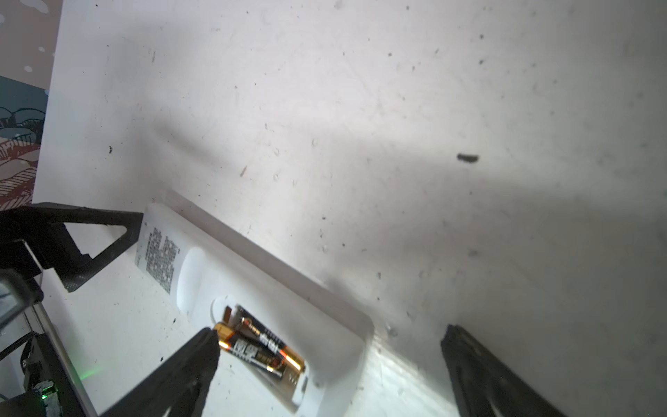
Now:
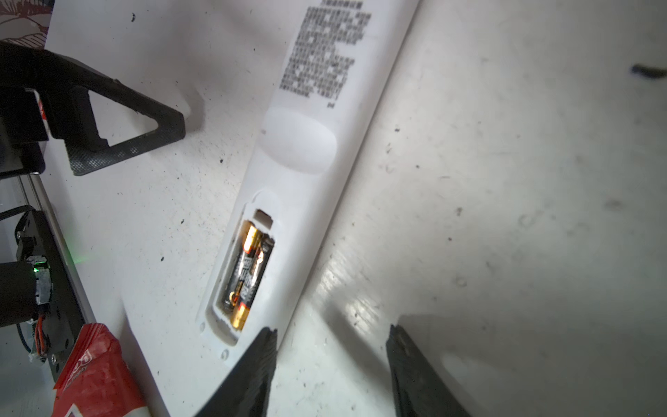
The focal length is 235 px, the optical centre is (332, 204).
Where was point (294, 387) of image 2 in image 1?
out of view
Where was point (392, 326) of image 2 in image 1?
moved
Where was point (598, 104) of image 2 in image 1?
[445, 183]
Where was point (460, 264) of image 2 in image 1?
[391, 317]
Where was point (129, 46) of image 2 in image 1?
[110, 173]
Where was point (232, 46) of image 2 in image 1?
[192, 166]
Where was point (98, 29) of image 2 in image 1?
[82, 161]
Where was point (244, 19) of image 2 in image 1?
[198, 144]
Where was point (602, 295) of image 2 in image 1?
[487, 323]
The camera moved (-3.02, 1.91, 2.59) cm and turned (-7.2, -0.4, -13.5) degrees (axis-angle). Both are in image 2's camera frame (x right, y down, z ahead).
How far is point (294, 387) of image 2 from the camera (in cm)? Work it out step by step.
In image 1: out of view, so can't triangulate
Depth ~ 12.0 cm
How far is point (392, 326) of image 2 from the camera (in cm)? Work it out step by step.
In image 1: it moved, so can't triangulate
Depth ~ 9.5 cm
